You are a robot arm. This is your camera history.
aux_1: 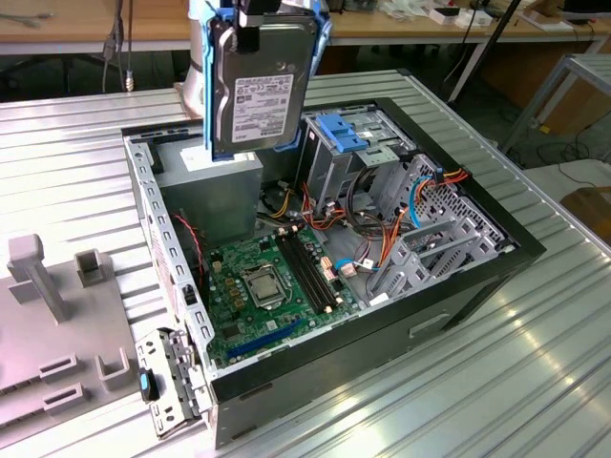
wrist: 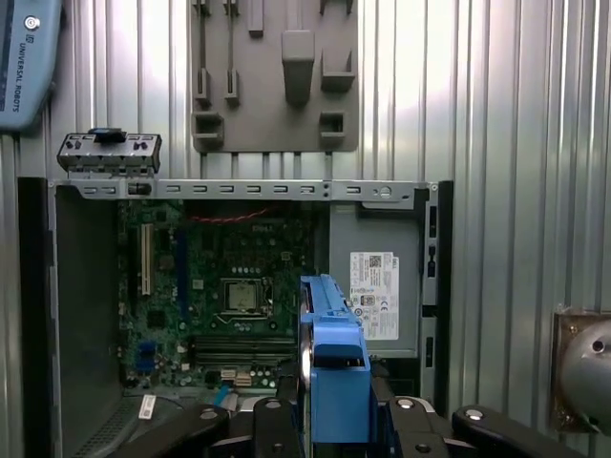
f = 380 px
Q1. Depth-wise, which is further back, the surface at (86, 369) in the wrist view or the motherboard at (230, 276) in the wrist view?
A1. the motherboard at (230, 276) in the wrist view

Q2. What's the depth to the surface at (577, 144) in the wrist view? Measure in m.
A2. 0.480 m

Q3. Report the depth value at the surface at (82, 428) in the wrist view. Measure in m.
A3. 0.372 m

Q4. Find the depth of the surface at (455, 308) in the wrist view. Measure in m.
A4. 0.488 m

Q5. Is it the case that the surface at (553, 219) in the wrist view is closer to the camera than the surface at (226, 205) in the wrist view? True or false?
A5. false

